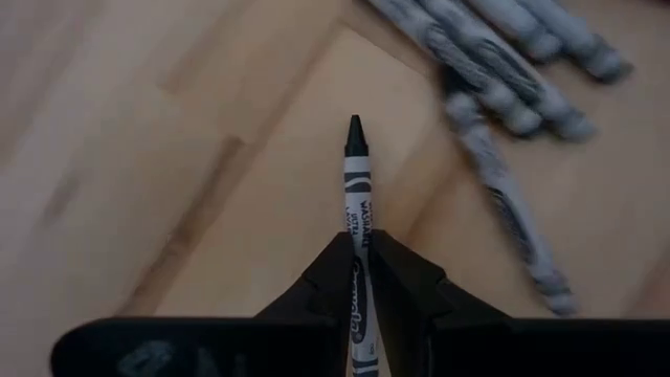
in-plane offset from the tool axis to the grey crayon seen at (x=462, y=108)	right: 2.5 cm, up: 4.5 cm
